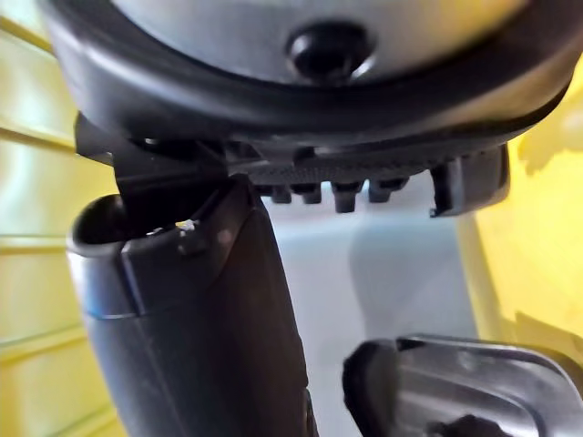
**depth from camera for the spot at pixel (135,255)
Use a full sentence.**
The spot at pixel (135,255) has a depth from the camera of 0.054 meters.

**I need to know which is nearer the camera, the spot at pixel (476,130) or the spot at pixel (274,241). Use a full sentence.**
Out of the spot at pixel (476,130) and the spot at pixel (274,241), closest to the camera is the spot at pixel (476,130).

**What's the range from the camera to the spot at pixel (286,319)? Tell me briefly.**
The depth of the spot at pixel (286,319) is 0.080 meters.

**Report the depth value at the spot at pixel (162,158). Use a full sentence.**
From where the picture was taken, the spot at pixel (162,158) is about 0.067 meters away.

**Is the spot at pixel (405,106) less than 0.07 meters out from the lens?**
Yes

**Please compute the straight-line distance between the spot at pixel (405,106) and the spot at pixel (135,255). Use a full sentence.**
Going straight from the spot at pixel (405,106) to the spot at pixel (135,255) covers 0.061 meters.

**How far is it from the spot at pixel (286,319) over to the spot at pixel (162,158)? Use a full sentence.**
Measured in 3D, the distance from the spot at pixel (286,319) to the spot at pixel (162,158) is 0.054 meters.

**What distance separates the spot at pixel (258,349) from the spot at pixel (476,130)? Use a full sentence.**
The spot at pixel (476,130) lies at a distance from the spot at pixel (258,349) of about 0.071 meters.

